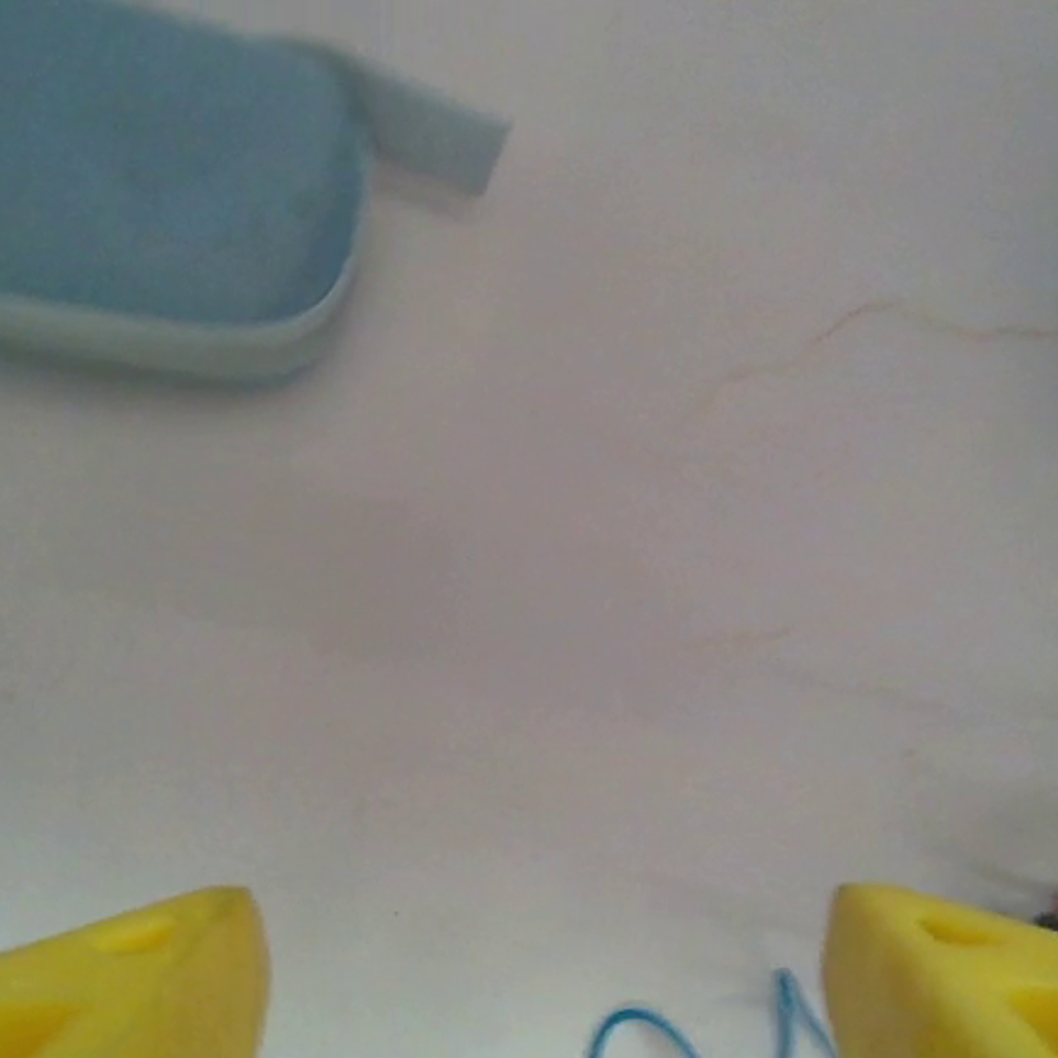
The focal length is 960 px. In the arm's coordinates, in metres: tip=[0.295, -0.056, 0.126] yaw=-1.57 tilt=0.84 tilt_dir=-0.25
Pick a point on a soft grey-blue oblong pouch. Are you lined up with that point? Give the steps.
Soft grey-blue oblong pouch: pixel (67, 193)
Spot straight below the gripper: (400, 938)
Gap right in the picture ≈ -0.077 m
Gap up in the picture ≈ 0.138 m
Picture right, in the arm's axes = (cos(yaw), sin(yaw)) = (cos(-1.57), sin(-1.57)) = (0.001, -1.000)
Picture up, in the arm's axes = (-sin(yaw), cos(yaw)) = (1.000, 0.001)
Move = gap right × picture right + gap up × picture up = -0.077 × (0.001, -1.000) + 0.138 × (1.000, 0.001) = (0.138, 0.077) m
Target = tip + move = (0.295, -0.056) + (0.138, 0.077) = (0.433, 0.021) m
Distance to move = √(0.138² + 0.077²) = 0.158 m
Lined up (within 0.02 m)? 0.158 ≥ 0.02, so no
